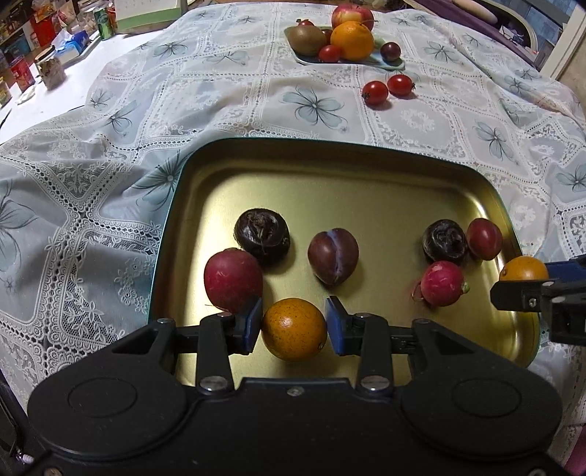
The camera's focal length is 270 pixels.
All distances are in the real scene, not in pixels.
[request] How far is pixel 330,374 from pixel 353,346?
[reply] 9.4cm
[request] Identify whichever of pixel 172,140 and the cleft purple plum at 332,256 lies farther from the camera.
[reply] Pixel 172,140
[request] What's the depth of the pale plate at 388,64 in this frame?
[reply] 37.8cm
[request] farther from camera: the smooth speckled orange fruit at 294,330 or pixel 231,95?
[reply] Pixel 231,95
